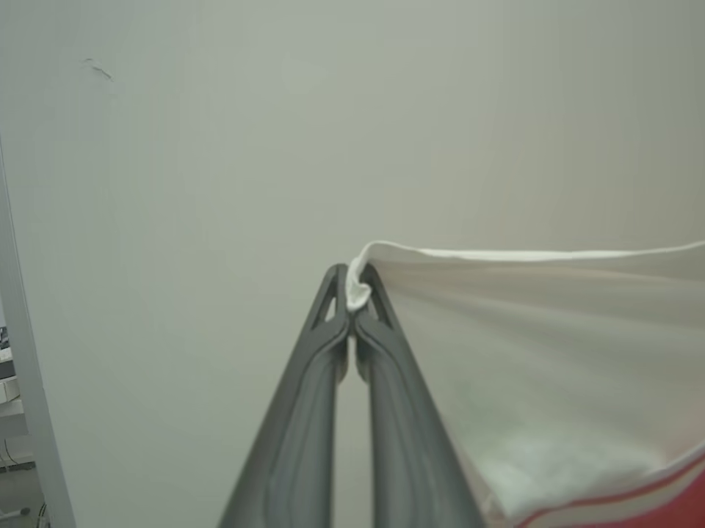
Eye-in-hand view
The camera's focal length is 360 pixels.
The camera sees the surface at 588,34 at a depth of 371 mm.
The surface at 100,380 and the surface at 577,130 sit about 571 mm from each other.
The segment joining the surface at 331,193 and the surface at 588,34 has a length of 318 mm.
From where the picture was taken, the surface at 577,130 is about 374 mm away.
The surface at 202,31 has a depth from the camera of 374 mm.
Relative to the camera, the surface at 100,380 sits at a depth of 373 mm.
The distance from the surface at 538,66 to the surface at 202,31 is 362 mm.
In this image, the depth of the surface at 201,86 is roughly 380 mm.
